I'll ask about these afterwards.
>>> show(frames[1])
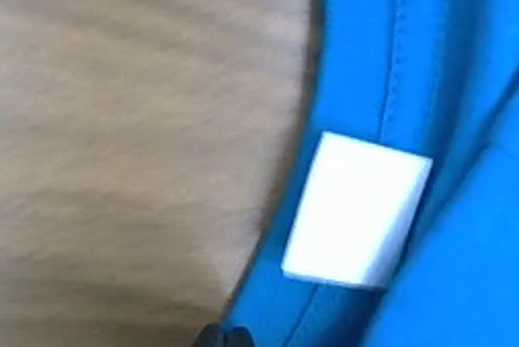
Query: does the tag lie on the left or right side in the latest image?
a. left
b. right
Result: b. right
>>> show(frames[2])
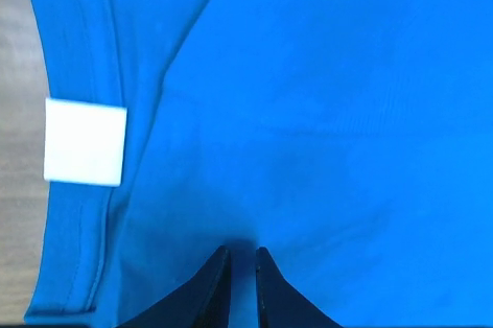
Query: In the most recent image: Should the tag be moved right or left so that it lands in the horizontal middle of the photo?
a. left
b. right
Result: b. right
